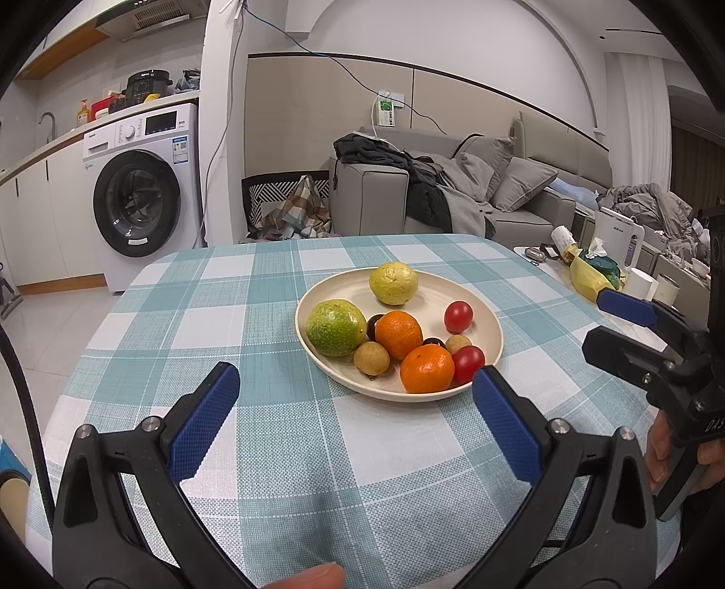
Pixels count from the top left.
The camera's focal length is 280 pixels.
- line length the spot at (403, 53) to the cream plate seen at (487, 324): 1.881 metres
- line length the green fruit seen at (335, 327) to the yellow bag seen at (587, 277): 0.661 metres
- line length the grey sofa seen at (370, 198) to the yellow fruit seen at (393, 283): 0.760 metres
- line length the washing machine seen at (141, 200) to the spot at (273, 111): 0.892 metres
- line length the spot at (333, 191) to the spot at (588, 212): 1.561 metres
